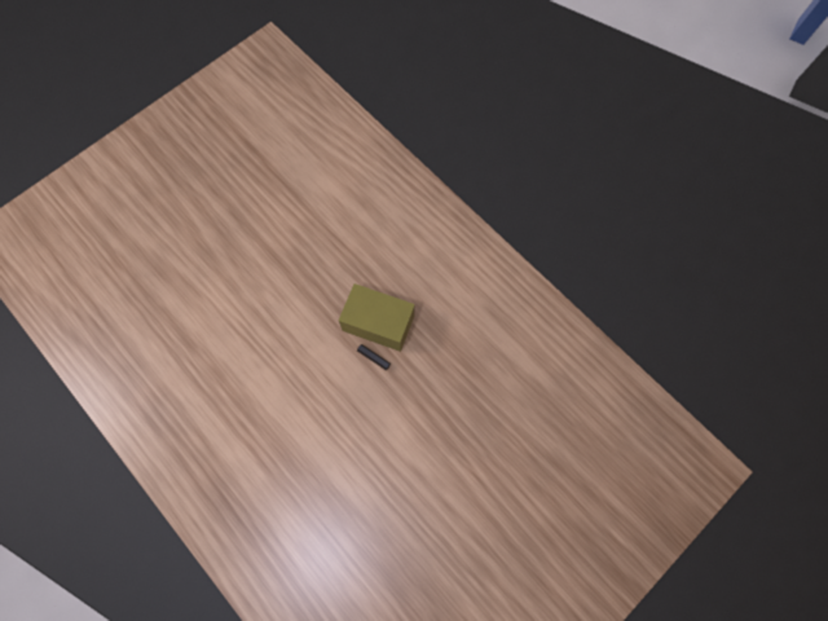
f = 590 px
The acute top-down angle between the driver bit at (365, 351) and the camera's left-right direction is 34°.
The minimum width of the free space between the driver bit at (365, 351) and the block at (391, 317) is 0.6 centimeters.
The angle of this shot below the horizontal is 72°.
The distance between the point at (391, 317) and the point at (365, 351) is 4.1 centimeters.
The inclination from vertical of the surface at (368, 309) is 90°.
